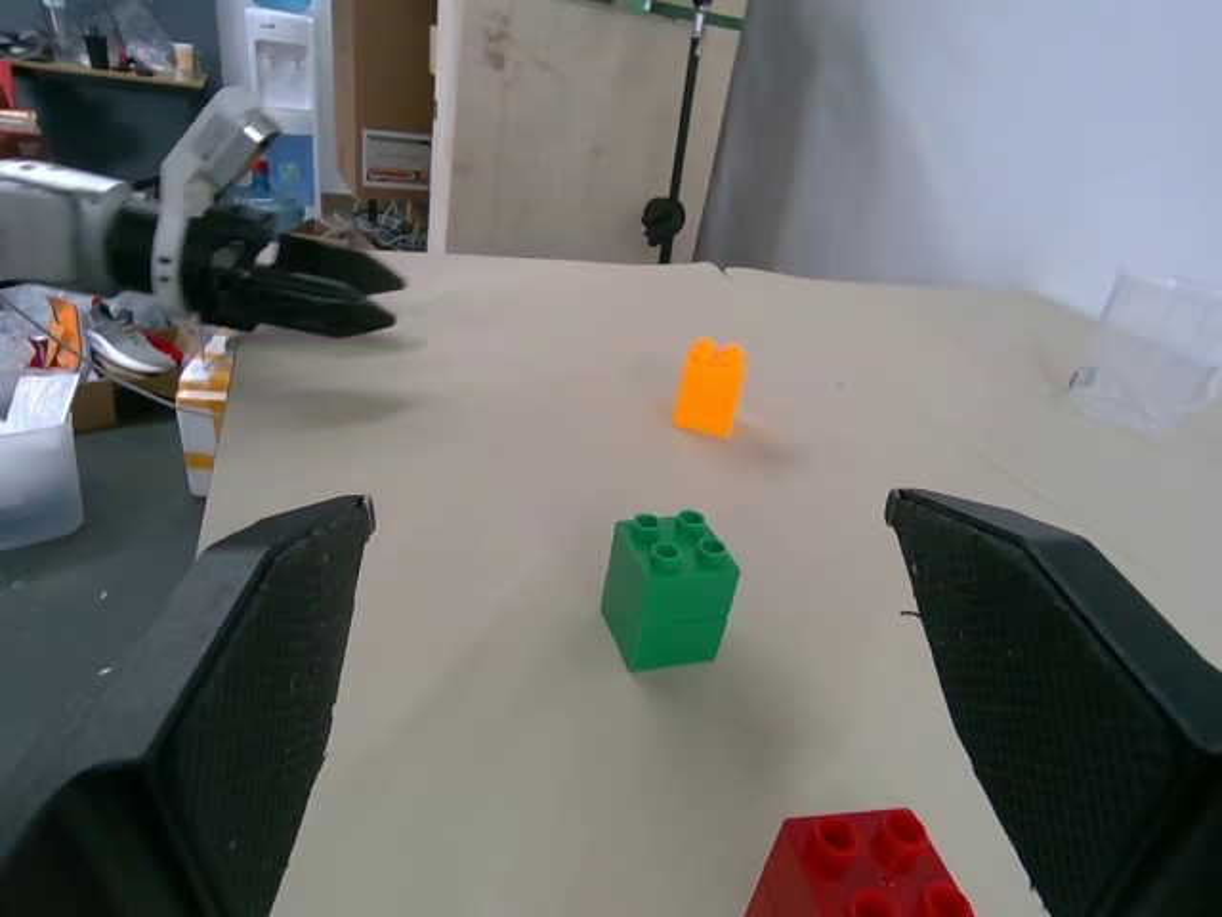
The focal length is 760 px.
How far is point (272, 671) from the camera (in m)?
0.070
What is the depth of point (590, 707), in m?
0.224
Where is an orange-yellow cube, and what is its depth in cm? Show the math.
Location: (715, 373)
Edge pixels: (701, 433), (719, 349)
Size in the image = √((719 − 701)² + (433 − 349)²) = 86 px
Actual size ≈ 4.5 cm
Distance = focal length × actual size ÷ size in the image = 760 × 4.5 ÷ 86 = 39.8 cm
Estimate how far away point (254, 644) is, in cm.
6.7
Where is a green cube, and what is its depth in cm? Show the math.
Location: (673, 577)
Edge pixels: (664, 518), (676, 663)
Size in the image = √((676 − 664)² + (663 − 518)²) = 145 px
Actual size ≈ 4.6 cm
Distance = focal length × actual size ÷ size in the image = 760 × 4.6 ÷ 145 = 24.1 cm
